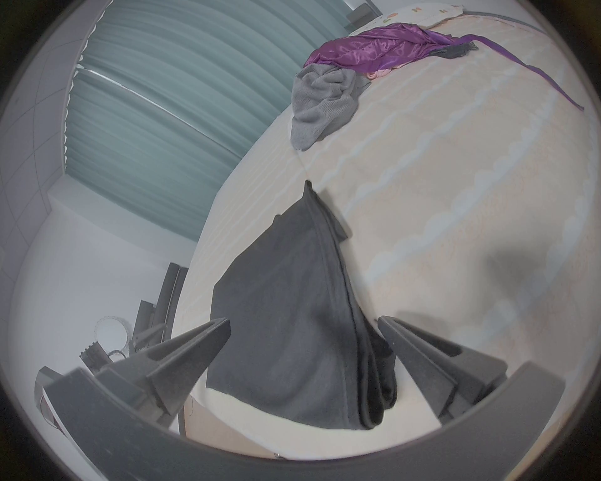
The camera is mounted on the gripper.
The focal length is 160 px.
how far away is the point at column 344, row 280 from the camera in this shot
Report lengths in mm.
Approximately 131 mm.
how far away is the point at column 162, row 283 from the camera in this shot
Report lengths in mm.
Approximately 1760 mm.
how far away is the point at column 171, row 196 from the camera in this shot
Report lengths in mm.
Approximately 1673 mm.
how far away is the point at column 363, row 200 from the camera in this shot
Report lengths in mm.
Approximately 160 mm.
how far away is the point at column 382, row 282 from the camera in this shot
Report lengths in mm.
Approximately 116 mm.
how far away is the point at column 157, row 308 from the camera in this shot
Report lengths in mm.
Approximately 1551 mm.
